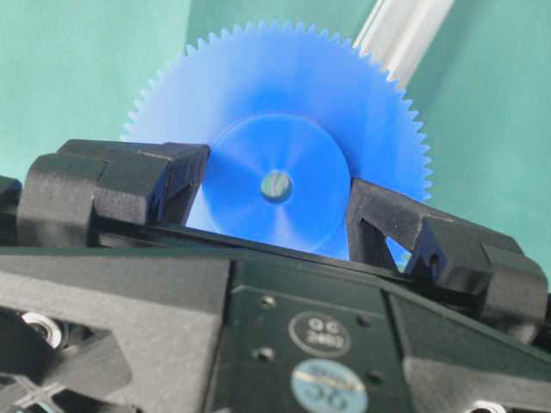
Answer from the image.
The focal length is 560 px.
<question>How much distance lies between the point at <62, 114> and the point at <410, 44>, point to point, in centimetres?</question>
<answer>16.5</answer>
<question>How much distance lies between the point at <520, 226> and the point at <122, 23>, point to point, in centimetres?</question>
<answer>21.0</answer>
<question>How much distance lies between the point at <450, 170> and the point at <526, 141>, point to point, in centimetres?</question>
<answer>3.7</answer>
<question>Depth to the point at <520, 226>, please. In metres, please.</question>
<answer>0.270</answer>
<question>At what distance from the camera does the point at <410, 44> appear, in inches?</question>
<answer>9.9</answer>
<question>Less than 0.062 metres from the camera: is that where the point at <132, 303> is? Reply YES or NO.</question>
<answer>NO</answer>
